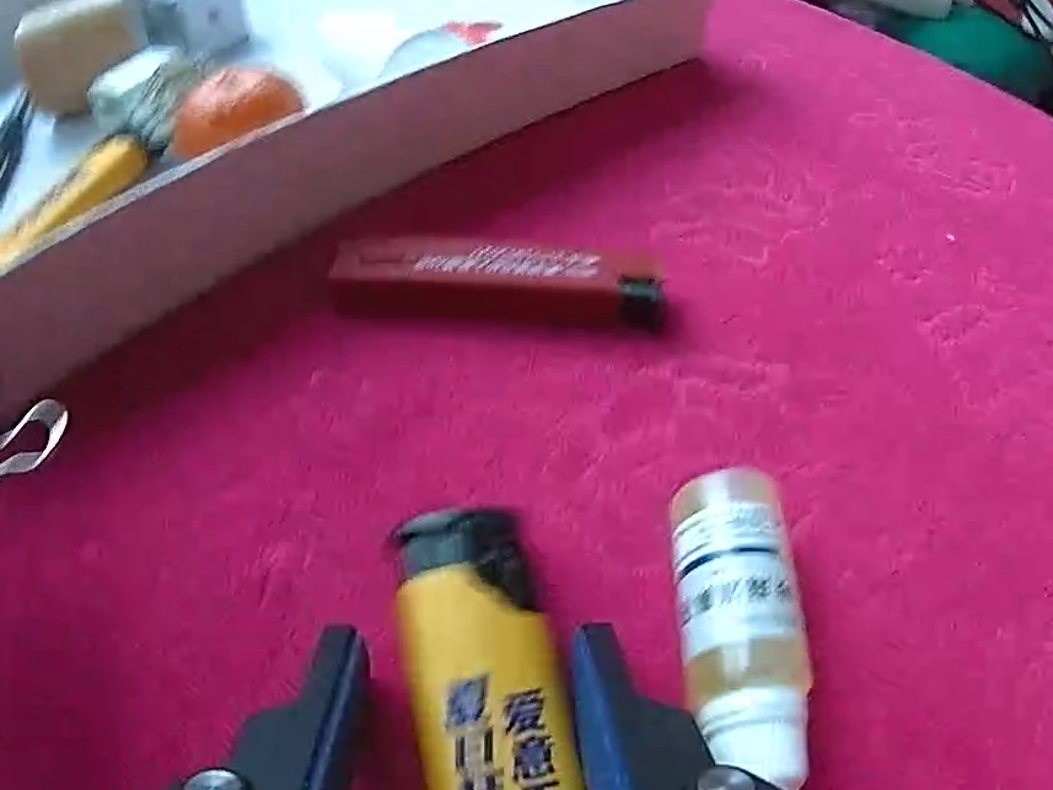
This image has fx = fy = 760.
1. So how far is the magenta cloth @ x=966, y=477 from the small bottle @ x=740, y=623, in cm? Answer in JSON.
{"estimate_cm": 7.6}
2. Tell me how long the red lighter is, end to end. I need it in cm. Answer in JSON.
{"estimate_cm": 7.0}
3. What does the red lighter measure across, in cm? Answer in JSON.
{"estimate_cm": 1.6}
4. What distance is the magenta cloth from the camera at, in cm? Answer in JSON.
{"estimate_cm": 13.1}
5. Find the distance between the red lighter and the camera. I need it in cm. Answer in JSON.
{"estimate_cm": 15.0}
